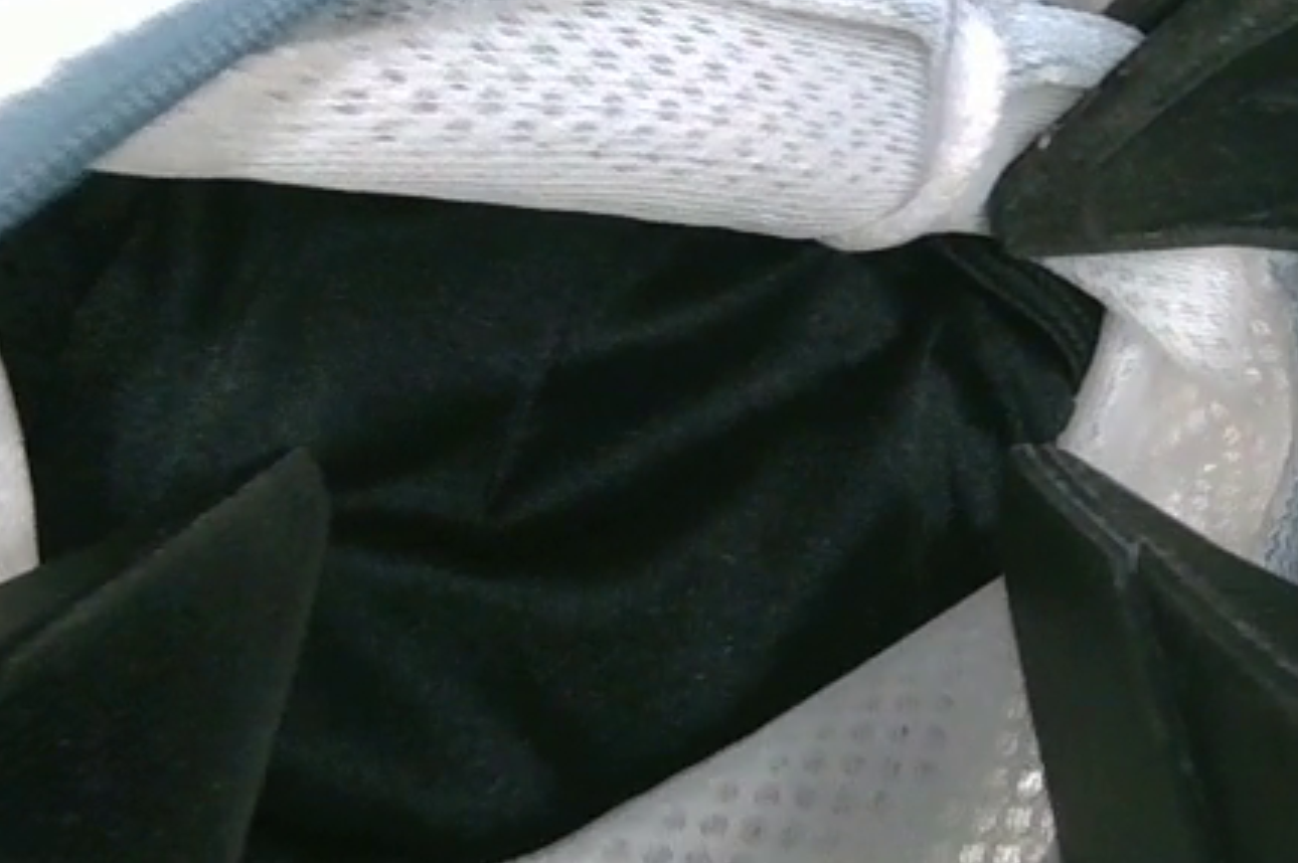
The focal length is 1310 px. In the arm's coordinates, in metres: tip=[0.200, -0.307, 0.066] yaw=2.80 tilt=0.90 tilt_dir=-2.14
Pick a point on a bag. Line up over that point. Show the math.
Bag: pixel (490, 387)
Spot straight below the gripper: (584, 437)
Error right in the image ~ -0.013 m
Error up in the image ~ 0.008 m
Image right, in the arm's axes = (cos(yaw), sin(yaw)) = (cos(2.80), sin(2.80)) = (-0.942, 0.335)
Image up, in the arm's axes = (-sin(yaw), cos(yaw)) = (-0.335, -0.942)
Move = error right * image right + error up * image up = -0.013 * (-0.942, 0.335) + 0.008 * (-0.335, -0.942) = (0.010, -0.012) m
New position = tip + move = (0.200, -0.307) + (0.010, -0.012) = (0.210, -0.319) m
Distance to move = sqrt(0.010**2 + (-0.012)**2) = 0.016 m
Lined up to begin with (within 0.02 m)? 0.016 < 0.02, so yes
